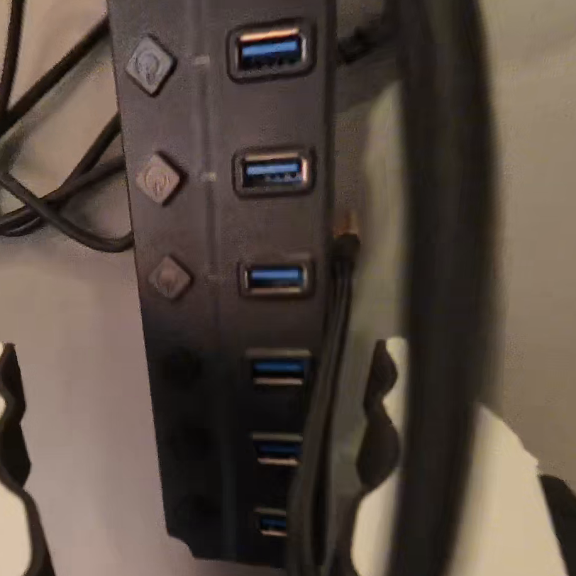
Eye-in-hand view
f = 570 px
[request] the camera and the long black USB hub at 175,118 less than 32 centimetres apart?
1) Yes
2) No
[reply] 1
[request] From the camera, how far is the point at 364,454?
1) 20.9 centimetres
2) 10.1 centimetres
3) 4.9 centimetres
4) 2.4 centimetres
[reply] 2
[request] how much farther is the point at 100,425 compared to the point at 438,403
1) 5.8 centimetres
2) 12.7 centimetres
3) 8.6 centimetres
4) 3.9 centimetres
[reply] 2
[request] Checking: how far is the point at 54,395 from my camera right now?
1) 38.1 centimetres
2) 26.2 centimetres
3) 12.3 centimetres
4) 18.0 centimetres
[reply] 4
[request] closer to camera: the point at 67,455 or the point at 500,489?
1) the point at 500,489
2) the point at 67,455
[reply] 1
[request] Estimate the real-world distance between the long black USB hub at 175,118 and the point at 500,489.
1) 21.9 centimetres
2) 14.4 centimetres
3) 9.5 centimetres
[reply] 3
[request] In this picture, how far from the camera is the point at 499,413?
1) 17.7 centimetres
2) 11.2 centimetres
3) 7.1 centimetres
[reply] 1
